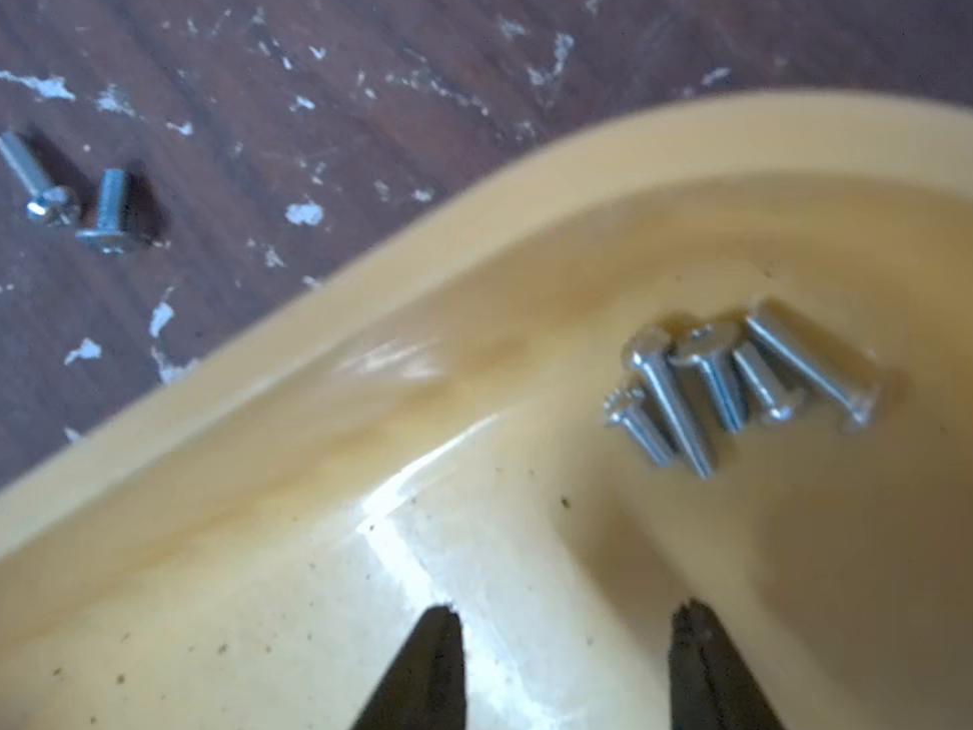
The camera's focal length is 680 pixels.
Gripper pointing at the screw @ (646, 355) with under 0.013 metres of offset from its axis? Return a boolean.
false
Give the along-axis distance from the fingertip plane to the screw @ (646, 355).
0.03 metres
